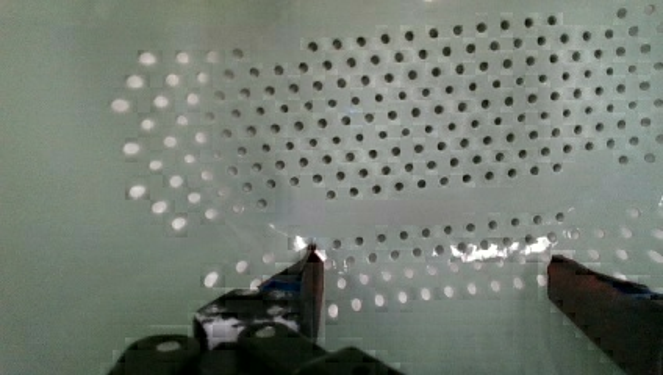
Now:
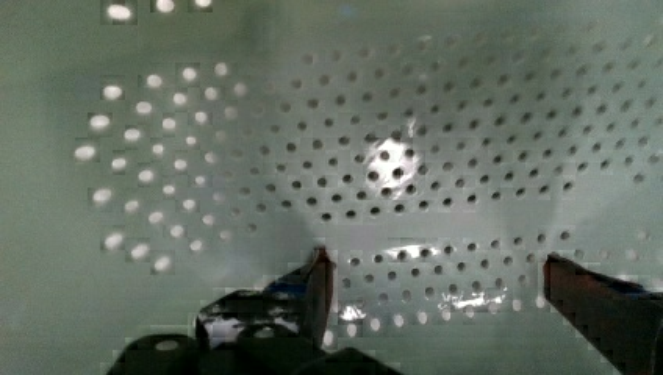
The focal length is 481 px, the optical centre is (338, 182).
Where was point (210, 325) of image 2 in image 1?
on the gripper
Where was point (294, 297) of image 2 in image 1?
on the gripper
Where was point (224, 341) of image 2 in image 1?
on the gripper
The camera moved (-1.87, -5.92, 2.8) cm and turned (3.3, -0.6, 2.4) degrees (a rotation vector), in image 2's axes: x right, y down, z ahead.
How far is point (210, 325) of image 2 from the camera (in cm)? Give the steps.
Match in image 1: it moves with the camera, so can't triangulate
Depth by eye ~ 10.8 cm
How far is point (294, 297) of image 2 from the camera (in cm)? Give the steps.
Match in image 1: it moves with the camera, so can't triangulate
Depth by eye ~ 12.2 cm
